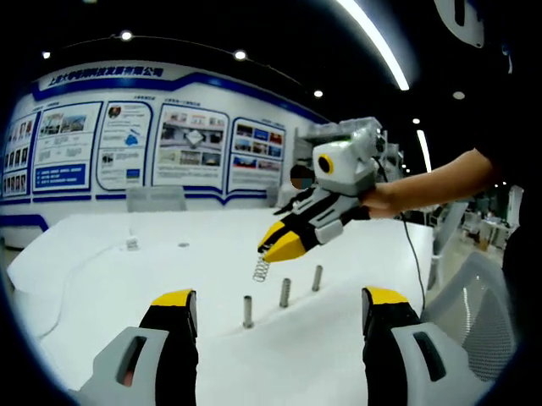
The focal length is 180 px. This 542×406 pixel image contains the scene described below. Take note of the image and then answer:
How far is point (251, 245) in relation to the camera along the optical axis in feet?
1.94

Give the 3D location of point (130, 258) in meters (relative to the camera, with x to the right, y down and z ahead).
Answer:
(-0.387, 0.137, 0.348)

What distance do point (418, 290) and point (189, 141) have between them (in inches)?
94.39

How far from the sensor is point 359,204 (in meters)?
0.20

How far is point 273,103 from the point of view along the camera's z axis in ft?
8.54

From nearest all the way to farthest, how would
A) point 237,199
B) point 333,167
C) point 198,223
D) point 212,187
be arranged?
1. point 333,167
2. point 198,223
3. point 212,187
4. point 237,199

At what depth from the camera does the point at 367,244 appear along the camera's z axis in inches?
26.38

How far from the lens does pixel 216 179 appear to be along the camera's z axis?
2.27 m

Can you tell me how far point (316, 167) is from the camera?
239mm

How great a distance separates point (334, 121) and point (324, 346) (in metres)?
4.27

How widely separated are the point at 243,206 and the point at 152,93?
2062 millimetres

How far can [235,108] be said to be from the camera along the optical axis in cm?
222.0

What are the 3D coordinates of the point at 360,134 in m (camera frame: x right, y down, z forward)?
(0.102, -0.088, 0.188)

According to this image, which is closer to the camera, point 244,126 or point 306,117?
point 244,126

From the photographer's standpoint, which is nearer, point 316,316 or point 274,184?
point 316,316

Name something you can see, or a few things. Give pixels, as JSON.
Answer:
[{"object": "small silvery coil spring", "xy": [261, 269]}]

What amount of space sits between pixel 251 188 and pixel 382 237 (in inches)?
82.38

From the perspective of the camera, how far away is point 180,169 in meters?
1.95
